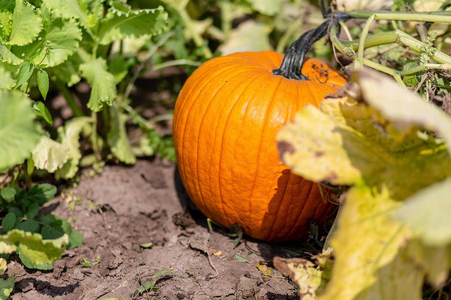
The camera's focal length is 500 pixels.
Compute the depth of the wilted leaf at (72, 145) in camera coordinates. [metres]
0.815 m

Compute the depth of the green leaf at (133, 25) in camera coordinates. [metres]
0.809 m

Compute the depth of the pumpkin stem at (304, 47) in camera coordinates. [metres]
0.743 m

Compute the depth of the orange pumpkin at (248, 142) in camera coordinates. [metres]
0.672 m

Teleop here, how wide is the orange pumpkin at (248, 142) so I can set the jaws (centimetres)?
26.3 cm

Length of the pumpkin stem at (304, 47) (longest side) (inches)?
5.1 in

